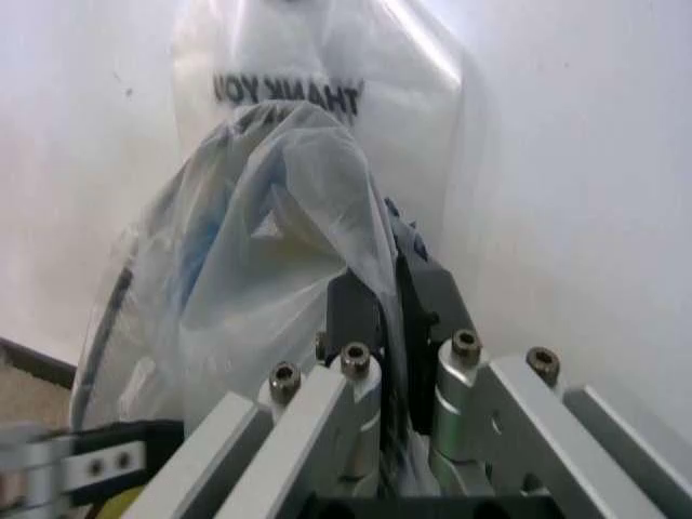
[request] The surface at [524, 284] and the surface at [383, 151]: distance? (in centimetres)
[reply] Somewhere around 18.2cm.
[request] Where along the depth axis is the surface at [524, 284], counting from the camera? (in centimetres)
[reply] Estimated at 36.2cm.
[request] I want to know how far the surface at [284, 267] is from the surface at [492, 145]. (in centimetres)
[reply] approx 26.2cm
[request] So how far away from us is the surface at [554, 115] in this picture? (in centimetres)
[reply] 30.8cm.
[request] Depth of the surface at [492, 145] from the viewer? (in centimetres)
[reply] The depth is 33.0cm.
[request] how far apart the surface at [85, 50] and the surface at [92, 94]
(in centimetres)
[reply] Roughly 4.0cm in a straight line.
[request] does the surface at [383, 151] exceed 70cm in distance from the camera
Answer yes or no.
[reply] No.
